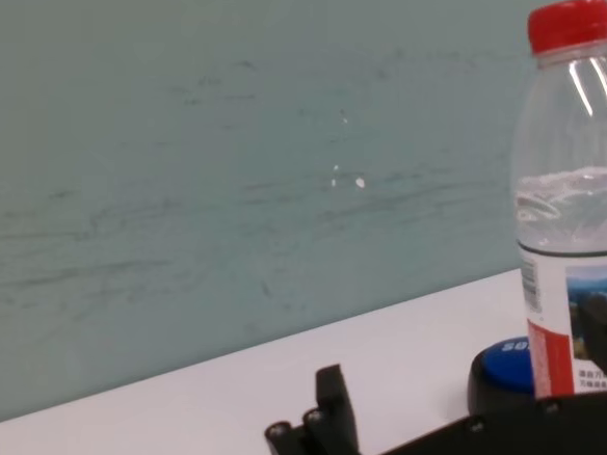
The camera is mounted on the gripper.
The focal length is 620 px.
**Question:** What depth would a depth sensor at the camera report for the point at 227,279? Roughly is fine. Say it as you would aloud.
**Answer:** Five hundred forty millimetres

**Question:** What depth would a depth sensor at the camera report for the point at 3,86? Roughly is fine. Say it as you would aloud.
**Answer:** Four hundred sixty millimetres

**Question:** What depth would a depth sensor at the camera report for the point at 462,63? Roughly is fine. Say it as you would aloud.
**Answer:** Five hundred ninety-three millimetres

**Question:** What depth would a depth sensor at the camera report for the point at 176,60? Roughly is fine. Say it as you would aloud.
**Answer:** Five hundred millimetres

